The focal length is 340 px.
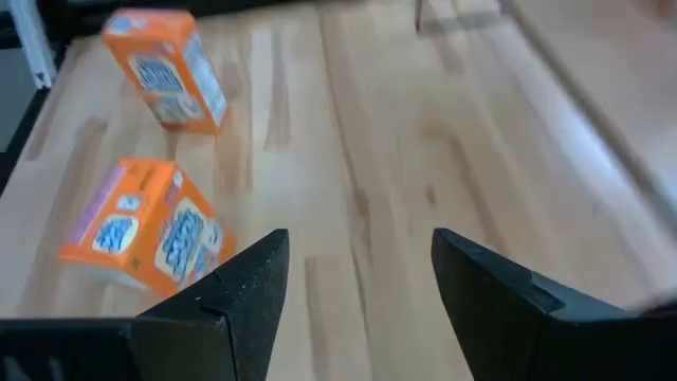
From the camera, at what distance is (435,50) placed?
1.480ft

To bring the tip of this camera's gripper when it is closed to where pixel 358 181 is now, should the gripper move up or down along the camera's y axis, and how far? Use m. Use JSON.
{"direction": "up", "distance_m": 0.027}

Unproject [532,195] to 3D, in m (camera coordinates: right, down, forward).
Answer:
(0.185, 0.005, 0.323)

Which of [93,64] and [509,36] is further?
[93,64]

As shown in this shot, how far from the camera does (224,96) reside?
0.432 m

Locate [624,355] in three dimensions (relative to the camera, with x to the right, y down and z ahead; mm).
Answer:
(38, 22, 45)

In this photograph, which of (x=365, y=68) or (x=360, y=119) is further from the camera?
(x=365, y=68)

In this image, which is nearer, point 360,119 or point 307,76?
point 360,119

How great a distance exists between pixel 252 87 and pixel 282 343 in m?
0.310

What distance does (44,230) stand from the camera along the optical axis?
34.2 centimetres

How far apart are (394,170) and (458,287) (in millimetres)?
267

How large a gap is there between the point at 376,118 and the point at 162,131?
253 millimetres

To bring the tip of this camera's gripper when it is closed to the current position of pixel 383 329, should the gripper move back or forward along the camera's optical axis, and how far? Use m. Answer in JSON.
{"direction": "forward", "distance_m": 0.160}

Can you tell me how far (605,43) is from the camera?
433mm

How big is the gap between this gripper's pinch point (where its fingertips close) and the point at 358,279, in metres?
0.192

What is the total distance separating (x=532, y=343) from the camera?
6.2 cm

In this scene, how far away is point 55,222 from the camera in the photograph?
346mm

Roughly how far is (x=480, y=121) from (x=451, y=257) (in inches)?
12.87

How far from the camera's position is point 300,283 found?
294 mm

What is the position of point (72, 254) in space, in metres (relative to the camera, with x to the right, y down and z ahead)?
(-0.148, 0.036, 0.190)

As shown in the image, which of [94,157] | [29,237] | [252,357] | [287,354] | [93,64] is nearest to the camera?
[252,357]

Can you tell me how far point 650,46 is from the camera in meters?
0.424

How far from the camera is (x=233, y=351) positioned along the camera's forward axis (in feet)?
0.205

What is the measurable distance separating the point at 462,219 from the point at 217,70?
1.203ft

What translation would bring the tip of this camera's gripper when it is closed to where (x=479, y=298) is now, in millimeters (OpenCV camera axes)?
(22, 7, -30)

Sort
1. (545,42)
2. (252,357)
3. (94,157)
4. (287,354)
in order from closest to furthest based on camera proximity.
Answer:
(252,357) → (287,354) → (94,157) → (545,42)

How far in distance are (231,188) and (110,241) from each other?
0.548 ft
